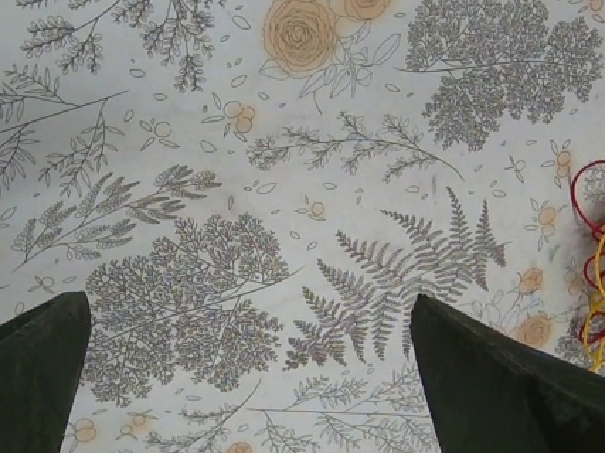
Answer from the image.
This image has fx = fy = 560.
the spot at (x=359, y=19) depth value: 11.5 in
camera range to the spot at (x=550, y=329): 15.4 in
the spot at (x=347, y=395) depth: 13.8 in
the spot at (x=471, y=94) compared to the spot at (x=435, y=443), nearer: the spot at (x=471, y=94)
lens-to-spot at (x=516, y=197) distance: 13.9 in
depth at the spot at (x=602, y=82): 13.9 in
